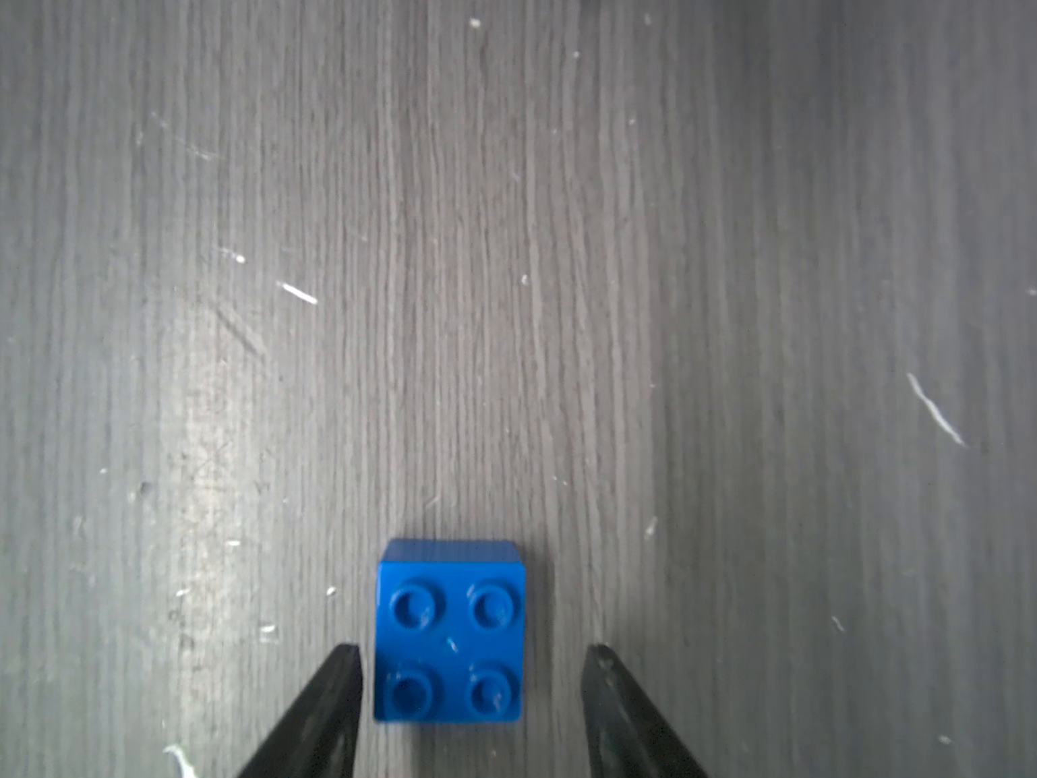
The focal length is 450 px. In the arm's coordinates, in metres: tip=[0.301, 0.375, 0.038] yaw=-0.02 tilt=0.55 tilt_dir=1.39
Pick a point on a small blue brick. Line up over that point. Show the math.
Small blue brick: pixel (450, 630)
Where the gripper would land: (489, 666)
Gap right in the picture ≈ -0.008 m
Gap up in the picture ≈ 0.007 m
Picture right, in the arm's axes = (cos(yaw), sin(yaw)) = (cos(-0.02), sin(-0.02)) = (1.000, -0.020)
Picture up, in the arm's axes = (-sin(yaw), cos(yaw)) = (0.020, 1.000)
Move = gap right · picture right + gap up · picture up = -0.008 · (1.000, -0.020) + 0.007 · (0.020, 1.000) = (-0.008, 0.007) m
Goal = tip + move = (0.301, 0.375) + (-0.008, 0.007) = (0.293, 0.382) m
Distance to move = √((-0.008)² + 0.007²) = 0.011 m
Lined up before the move (within 0.02 m)? 0.011 < 0.02, so yes
